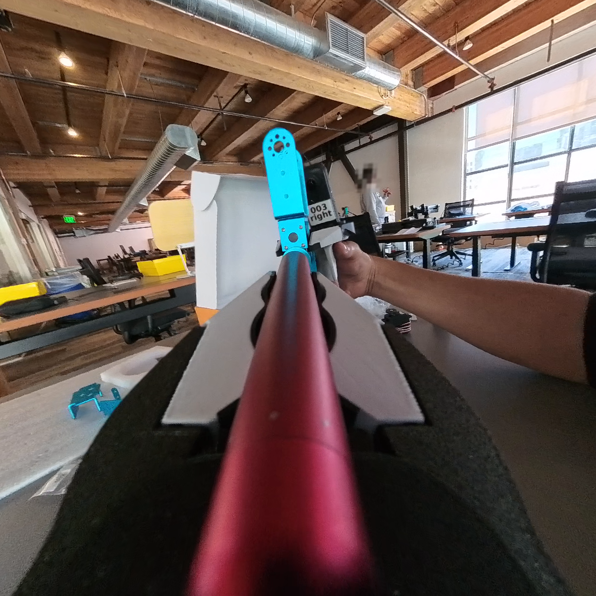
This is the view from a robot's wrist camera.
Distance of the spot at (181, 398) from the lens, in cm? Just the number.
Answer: 6.8
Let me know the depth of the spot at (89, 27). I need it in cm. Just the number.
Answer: 201.6
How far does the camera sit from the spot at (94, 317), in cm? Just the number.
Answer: 110.2
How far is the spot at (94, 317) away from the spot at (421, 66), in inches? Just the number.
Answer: 250.1
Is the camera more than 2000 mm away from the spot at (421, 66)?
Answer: Yes.
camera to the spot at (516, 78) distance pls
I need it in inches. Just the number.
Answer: 168.0
